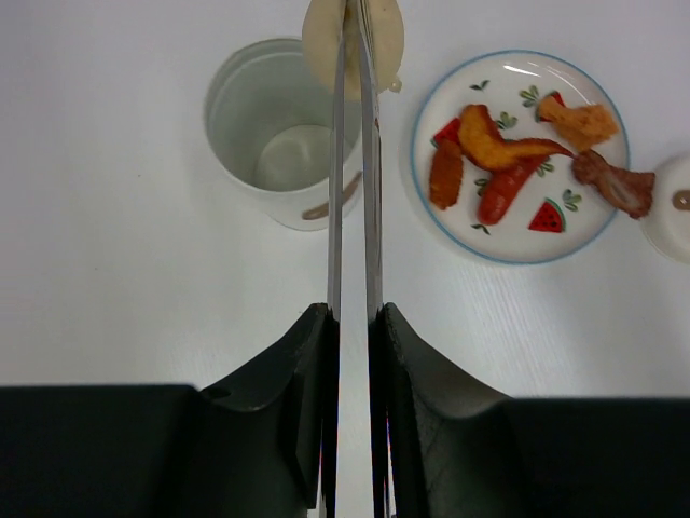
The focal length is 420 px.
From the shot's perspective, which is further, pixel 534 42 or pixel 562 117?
pixel 534 42

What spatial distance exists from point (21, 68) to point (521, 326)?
56.1 centimetres

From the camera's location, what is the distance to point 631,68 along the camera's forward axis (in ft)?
1.372

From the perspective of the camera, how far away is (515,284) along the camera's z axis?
0.404 meters

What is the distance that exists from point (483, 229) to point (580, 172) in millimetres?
105

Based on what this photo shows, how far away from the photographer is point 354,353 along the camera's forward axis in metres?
0.399

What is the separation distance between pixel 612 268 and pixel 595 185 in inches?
3.27

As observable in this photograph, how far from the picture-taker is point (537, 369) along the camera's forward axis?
398mm

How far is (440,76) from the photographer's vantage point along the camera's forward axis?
1.375ft

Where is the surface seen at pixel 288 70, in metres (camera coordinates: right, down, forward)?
(-0.044, -0.132, 0.294)

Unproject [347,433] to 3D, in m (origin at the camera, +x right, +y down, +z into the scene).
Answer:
(-0.003, 0.163, 0.395)

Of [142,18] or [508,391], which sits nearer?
[508,391]

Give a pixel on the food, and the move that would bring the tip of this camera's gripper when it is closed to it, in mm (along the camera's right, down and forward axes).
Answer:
(507, 189), offset (139, -82, 227)

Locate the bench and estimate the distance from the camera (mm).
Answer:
(130, 281), 407 mm

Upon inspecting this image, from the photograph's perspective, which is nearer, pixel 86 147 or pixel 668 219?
pixel 668 219

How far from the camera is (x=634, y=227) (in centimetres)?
40.7

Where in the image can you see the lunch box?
(283, 210)

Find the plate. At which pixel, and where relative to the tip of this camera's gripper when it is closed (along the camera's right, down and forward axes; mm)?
(491, 239), offset (132, -39, 250)

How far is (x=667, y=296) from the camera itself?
0.401m

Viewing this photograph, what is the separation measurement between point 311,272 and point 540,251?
0.219 m

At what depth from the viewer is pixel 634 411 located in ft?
0.105
